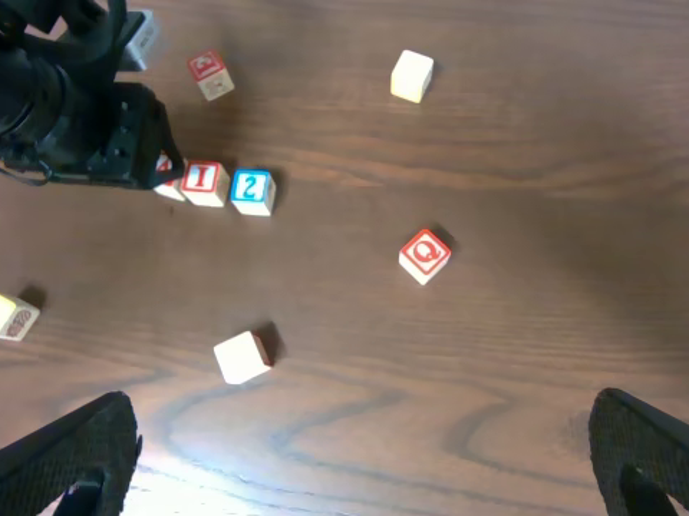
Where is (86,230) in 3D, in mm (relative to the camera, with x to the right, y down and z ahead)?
(-238, -26, 435)

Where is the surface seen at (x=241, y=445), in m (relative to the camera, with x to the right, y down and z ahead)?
(-0.081, 0.148, 0.370)

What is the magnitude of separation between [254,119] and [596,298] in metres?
0.349

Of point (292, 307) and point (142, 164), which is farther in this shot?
point (292, 307)

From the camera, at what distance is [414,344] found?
0.381 meters

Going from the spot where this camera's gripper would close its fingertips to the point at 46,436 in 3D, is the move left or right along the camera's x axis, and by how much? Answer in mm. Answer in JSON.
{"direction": "left", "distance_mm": 49}

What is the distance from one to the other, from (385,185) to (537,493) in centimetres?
27.7

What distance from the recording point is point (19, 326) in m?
0.400

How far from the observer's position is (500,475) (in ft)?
1.142

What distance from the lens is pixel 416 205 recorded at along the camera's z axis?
0.416 metres

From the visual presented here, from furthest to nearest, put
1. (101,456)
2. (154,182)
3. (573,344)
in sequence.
(573,344), (154,182), (101,456)

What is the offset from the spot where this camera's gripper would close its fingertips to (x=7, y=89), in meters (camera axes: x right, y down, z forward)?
(-0.177, -0.122, 0.149)

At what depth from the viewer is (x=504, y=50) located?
0.455 meters

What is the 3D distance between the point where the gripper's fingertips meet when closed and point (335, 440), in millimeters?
291

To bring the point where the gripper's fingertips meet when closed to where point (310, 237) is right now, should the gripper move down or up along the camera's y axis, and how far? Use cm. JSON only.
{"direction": "up", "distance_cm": 5.3}

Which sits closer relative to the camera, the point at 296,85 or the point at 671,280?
the point at 671,280

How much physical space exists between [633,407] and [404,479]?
0.307 metres

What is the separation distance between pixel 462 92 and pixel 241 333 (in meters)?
0.305

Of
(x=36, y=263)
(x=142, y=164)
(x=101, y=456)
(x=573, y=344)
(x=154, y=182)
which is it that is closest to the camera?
(x=101, y=456)

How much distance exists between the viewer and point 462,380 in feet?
1.214

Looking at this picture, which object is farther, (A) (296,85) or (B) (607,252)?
(A) (296,85)

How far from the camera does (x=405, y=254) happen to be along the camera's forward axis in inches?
14.70

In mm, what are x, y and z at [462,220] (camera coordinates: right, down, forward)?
(105, -34, 408)

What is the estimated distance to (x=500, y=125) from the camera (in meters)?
0.432

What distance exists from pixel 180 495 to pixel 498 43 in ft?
1.631

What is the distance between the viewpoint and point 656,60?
438 millimetres

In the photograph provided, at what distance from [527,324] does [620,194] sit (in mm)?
148
